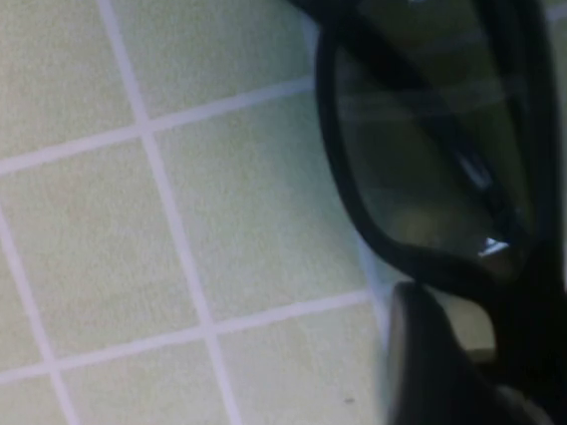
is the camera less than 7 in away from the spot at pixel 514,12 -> yes
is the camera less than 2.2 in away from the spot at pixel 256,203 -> no
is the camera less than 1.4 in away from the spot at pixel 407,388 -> no
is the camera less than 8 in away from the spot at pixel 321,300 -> yes
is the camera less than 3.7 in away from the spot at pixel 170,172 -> no
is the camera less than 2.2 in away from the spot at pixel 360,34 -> no
